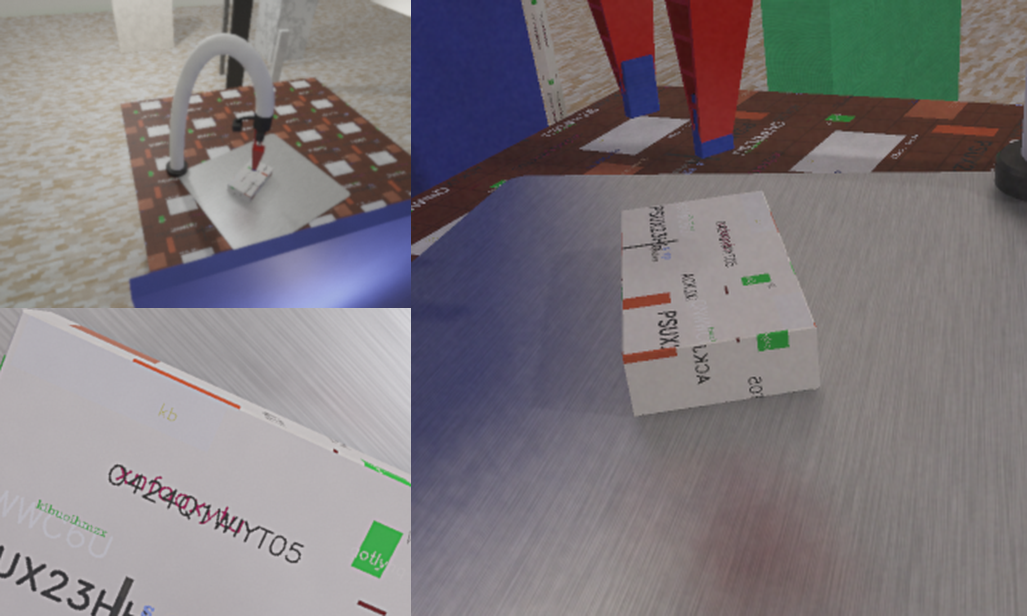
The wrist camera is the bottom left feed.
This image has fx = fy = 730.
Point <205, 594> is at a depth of 8.7 inches.
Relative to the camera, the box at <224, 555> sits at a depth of 8.6 inches.
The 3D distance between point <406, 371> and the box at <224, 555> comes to 3.5 inches.
